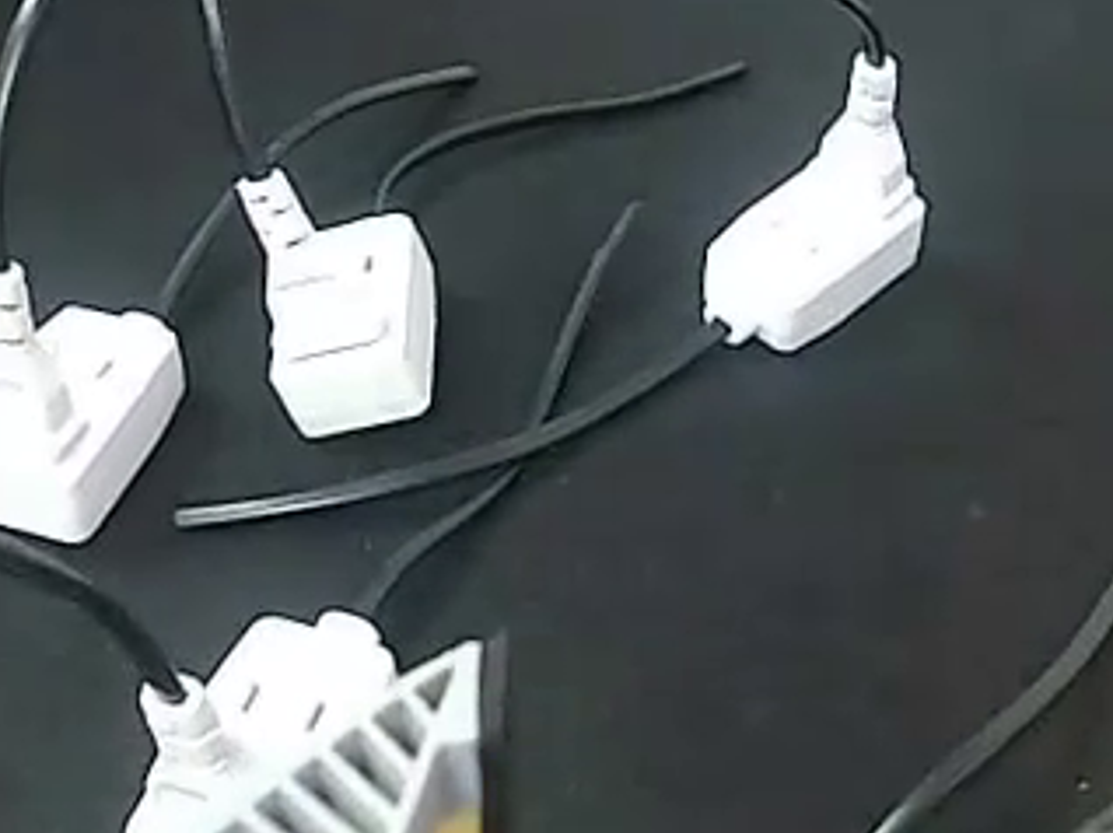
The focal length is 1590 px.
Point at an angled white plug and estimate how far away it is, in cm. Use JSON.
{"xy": [838, 232], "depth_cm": 35.8}
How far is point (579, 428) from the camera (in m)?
0.335
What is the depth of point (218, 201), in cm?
38.0
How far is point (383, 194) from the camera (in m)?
0.382
